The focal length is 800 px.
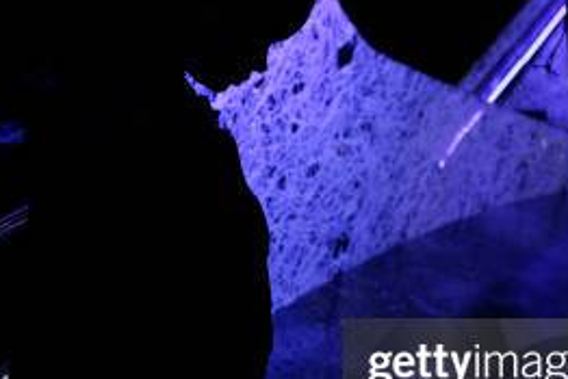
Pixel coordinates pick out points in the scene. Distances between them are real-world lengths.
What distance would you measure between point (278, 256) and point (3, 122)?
215 centimetres

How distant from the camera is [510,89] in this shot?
17.1 feet

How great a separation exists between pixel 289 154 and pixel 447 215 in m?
1.64

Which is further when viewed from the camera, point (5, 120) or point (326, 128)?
point (5, 120)

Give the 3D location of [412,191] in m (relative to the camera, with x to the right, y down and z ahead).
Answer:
(0.75, 0.02, 4.73)

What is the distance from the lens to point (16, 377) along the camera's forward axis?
1.42 metres

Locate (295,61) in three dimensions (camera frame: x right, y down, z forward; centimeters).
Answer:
(5, -58, 372)

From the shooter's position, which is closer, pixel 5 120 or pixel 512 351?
pixel 512 351

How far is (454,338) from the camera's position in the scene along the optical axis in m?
4.05

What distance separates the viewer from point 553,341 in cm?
399

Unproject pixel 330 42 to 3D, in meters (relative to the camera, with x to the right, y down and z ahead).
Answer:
(0.22, -0.71, 3.95)

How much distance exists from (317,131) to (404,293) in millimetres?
1054

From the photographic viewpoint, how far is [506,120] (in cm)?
527

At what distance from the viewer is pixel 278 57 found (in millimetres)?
3603

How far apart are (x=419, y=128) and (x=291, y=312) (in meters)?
1.40

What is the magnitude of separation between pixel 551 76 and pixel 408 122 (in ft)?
4.61

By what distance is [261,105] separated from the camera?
3.56m

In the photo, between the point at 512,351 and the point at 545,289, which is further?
the point at 545,289

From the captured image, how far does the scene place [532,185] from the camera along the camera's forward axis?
5.61 m

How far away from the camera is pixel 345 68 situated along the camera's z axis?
4083mm

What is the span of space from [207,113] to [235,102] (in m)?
1.88
